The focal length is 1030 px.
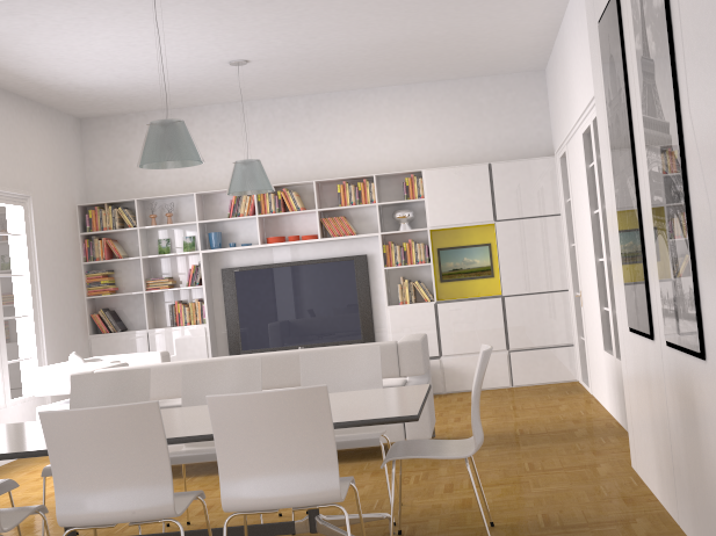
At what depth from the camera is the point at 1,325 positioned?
969 centimetres

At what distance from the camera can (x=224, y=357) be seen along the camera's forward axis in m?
7.65

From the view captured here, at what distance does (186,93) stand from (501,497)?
6.72 m

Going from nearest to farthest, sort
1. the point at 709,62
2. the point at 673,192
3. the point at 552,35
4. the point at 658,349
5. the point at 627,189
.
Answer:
the point at 709,62 < the point at 673,192 < the point at 658,349 < the point at 627,189 < the point at 552,35

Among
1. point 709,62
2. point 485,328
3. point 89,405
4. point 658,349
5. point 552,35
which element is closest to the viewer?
point 709,62

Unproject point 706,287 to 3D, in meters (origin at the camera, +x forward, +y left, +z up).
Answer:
(3.73, -1.29, -0.07)

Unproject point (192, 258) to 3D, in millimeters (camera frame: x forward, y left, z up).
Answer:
(11883, 1875, 113)

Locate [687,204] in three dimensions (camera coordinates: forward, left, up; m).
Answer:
(3.88, -1.27, 0.24)

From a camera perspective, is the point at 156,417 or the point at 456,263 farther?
the point at 456,263

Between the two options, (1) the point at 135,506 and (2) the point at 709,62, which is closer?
(2) the point at 709,62

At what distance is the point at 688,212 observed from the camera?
387cm

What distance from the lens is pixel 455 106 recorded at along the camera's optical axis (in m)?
11.6

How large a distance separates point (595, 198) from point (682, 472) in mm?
4183

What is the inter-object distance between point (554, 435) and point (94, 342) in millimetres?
5932

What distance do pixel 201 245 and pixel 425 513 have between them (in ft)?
21.3

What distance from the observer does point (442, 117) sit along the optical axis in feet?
38.2

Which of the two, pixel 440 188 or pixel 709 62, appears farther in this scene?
pixel 440 188

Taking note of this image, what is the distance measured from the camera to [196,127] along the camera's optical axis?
1197 cm

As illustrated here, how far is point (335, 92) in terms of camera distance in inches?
464

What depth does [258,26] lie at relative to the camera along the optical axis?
859 centimetres

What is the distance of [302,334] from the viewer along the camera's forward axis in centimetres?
1165

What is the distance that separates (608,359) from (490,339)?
297cm

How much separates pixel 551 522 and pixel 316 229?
6.95m
